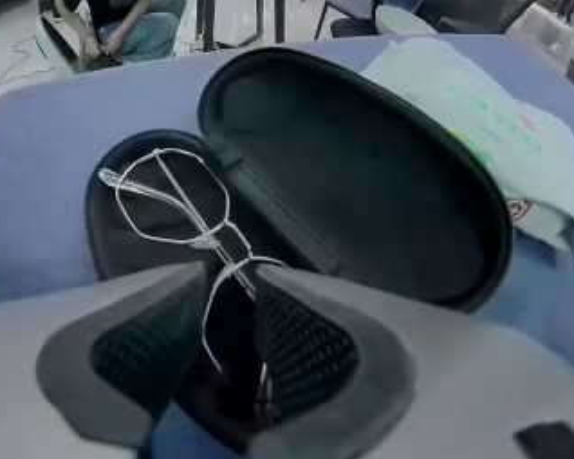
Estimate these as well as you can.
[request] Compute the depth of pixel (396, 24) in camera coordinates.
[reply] approx. 871 millimetres
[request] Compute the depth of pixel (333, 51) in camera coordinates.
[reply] approx. 235 millimetres
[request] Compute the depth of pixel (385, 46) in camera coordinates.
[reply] approx. 256 millimetres
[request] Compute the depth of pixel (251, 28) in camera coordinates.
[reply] approx. 1734 millimetres
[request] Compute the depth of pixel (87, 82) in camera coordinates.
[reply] approx. 173 millimetres
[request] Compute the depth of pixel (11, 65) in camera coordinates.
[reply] approx. 1154 millimetres
